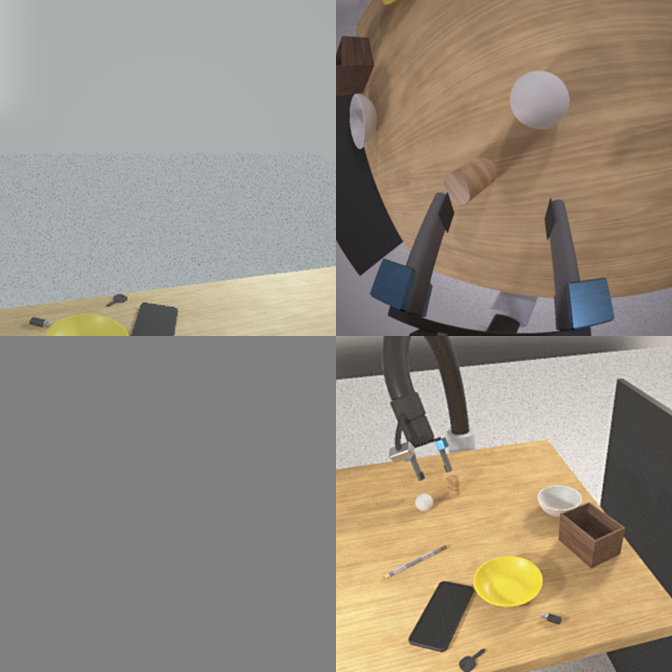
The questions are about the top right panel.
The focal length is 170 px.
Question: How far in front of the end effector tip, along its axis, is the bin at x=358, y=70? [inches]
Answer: Only counting the approach direction, the bin at x=358, y=70 is forward of the fingertip plane by 6.7in.

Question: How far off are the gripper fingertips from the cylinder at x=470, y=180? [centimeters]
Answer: The cylinder at x=470, y=180 is located 3.4cm from the end effector's fingertips.

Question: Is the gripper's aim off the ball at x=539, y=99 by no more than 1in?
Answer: no

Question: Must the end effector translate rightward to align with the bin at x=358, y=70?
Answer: no

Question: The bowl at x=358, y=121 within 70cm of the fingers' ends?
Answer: yes

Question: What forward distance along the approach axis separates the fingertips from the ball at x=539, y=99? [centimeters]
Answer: Along the tool axis, the ball at x=539, y=99 sits beyond the tool tip by 2.3cm.

